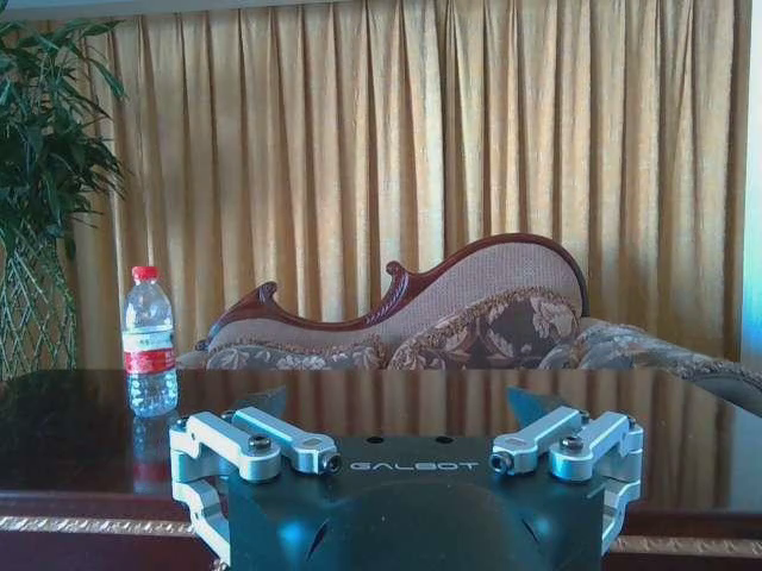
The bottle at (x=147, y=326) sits 62.6 cm from the camera.
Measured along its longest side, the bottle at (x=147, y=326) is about 20.6 cm.
